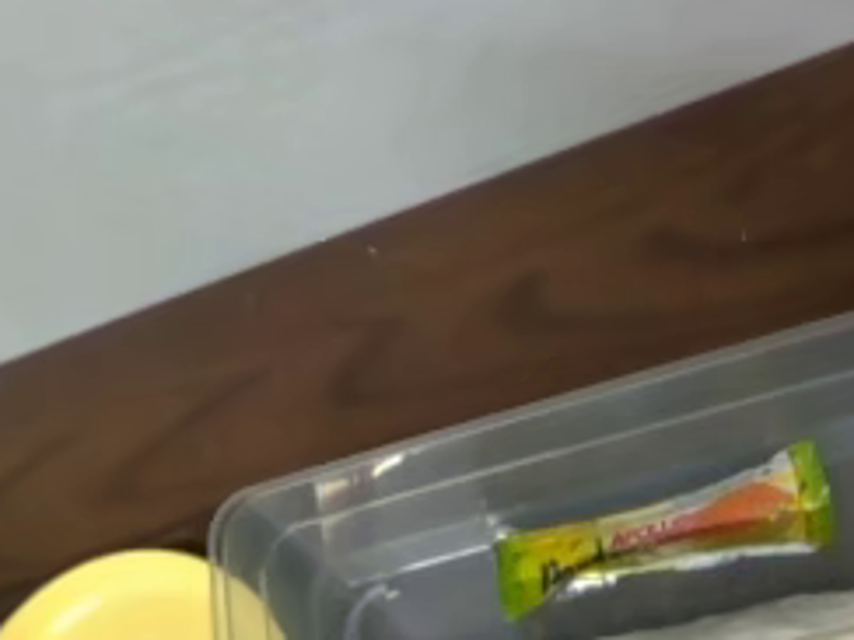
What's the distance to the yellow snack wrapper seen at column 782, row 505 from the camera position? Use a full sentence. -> The yellow snack wrapper seen at column 782, row 505 is at a depth of 17.5 inches.
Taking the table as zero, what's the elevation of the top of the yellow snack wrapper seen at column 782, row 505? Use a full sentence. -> The top of the yellow snack wrapper seen at column 782, row 505 is 1.0 inches above the table.
